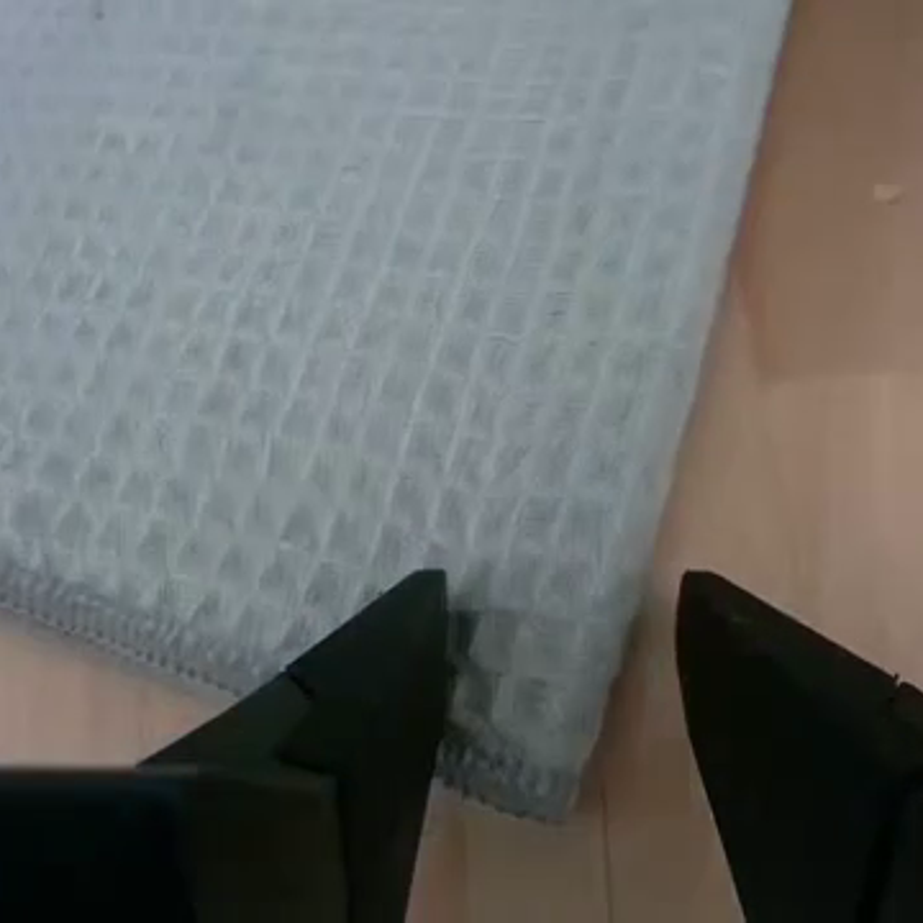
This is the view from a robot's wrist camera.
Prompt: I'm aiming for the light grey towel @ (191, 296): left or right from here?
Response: left

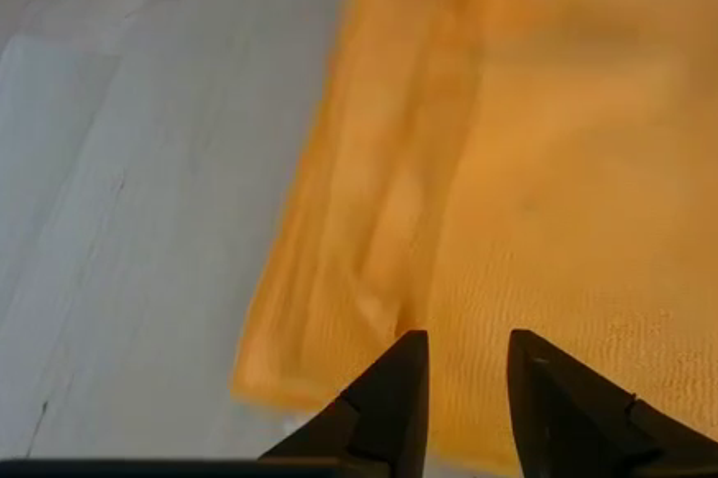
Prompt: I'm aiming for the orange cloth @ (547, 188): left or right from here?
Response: right

